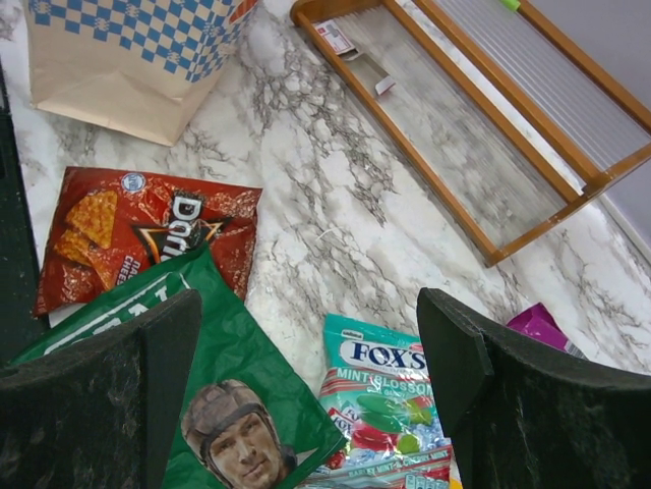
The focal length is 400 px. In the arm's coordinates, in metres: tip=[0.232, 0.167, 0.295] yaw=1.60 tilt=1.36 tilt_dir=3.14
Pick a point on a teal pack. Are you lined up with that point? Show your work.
Teal pack: at (376, 396)
Where the gripper would land if lowered straight down: (274, 391)
Error right in the picture ≈ 0.096 m
Error up in the picture ≈ -0.005 m
Picture right, in the arm's axes = (cos(yaw), sin(yaw)) = (cos(1.60), sin(1.60)) = (-0.029, 1.000)
Picture up, in the arm's axes = (-sin(yaw), cos(yaw)) = (-1.000, -0.029)
Move = error right * picture right + error up * picture up = 0.096 * (-0.029, 1.000) + (-0.005) * (-1.000, -0.029) = (0.002, 0.096) m
Target = tip + move = (0.232, 0.167) + (0.002, 0.096) = (0.234, 0.263) m
Distance to move = sqrt(0.002^2 + 0.096^2) = 0.096 m
Lined up (within 0.02 m)? 0.096 >= 0.02, so no
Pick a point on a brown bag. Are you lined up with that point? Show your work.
Brown bag: at (129, 66)
Where the gripper would land if lowered straight down: (274, 391)
Error right in the picture ≈ -0.178 m
Error up in the picture ≈ 0.325 m
Picture right, in the arm's axes = (cos(yaw), sin(yaw)) = (cos(1.60), sin(1.60)) = (-0.029, 1.000)
Picture up, in the arm's axes = (-sin(yaw), cos(yaw)) = (-1.000, -0.029)
Move = error right * picture right + error up * picture up = -0.178 * (-0.029, 1.000) + 0.325 * (-1.000, -0.029) = (-0.320, -0.187) m
Target = tip + move = (0.232, 0.167) + (-0.320, -0.187) = (-0.088, -0.020) m
Distance to move = sqrt((-0.320)^2 + (-0.187)^2) = 0.371 m
Lined up (within 0.02 m)? 0.371 >= 0.02, so no
